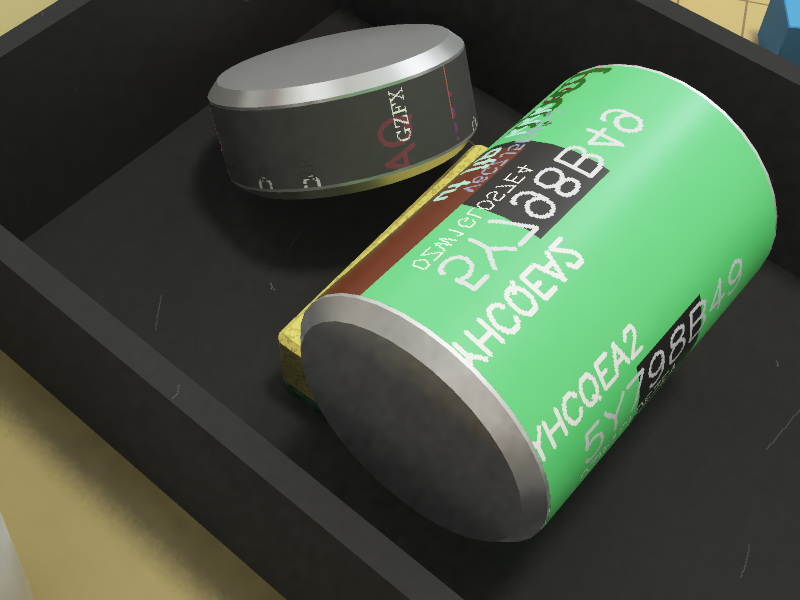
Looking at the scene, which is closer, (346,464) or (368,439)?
(368,439)

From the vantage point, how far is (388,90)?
1.053 feet

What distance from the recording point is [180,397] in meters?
0.255

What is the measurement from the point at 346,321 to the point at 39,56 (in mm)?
157

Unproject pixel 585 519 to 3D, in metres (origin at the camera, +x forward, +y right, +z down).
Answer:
(0.317, 0.054, 0.064)

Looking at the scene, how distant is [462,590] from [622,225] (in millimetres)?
117

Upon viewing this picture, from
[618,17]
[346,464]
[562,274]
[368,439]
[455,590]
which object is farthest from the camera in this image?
[618,17]

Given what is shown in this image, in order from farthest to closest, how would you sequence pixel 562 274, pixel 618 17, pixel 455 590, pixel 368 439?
1. pixel 618 17
2. pixel 455 590
3. pixel 368 439
4. pixel 562 274

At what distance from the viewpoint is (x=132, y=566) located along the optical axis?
1.014 ft

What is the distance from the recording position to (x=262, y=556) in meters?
0.291

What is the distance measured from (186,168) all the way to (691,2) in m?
0.222

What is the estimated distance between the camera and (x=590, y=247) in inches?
9.54

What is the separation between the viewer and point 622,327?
0.242 metres

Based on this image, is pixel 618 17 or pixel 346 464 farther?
pixel 618 17

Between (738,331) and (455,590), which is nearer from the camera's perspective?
(455,590)

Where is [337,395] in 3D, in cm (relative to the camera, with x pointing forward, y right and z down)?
(26.4, -1.5, 2.3)

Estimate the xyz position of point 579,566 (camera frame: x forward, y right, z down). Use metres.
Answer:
(0.309, 0.051, 0.075)

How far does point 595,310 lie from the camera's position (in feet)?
0.781

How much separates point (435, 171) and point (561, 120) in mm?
128

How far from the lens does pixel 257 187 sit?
0.341 meters

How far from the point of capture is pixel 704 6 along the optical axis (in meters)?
0.455

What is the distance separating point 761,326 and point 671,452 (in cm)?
5.9
